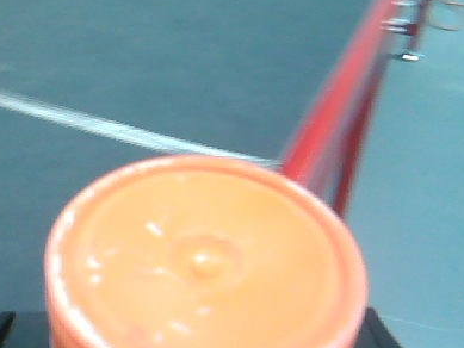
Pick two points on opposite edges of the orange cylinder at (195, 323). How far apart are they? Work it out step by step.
True span: about 4.5 cm
Edges: (49, 323), (360, 323)
Span in pixels = 360 - 49 = 311 px
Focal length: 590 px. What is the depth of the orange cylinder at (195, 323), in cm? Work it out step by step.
Distance = focal length * true span / span in pixels = 590 * 4.5 / 311 = 8.5 cm
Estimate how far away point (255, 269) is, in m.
0.094
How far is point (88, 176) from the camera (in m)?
0.657
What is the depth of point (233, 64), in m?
0.862
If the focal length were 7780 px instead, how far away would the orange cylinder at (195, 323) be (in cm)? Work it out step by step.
Distance = focal length * true span / span in pixels = 7780 * 4.5 / 311 = 112.6 cm
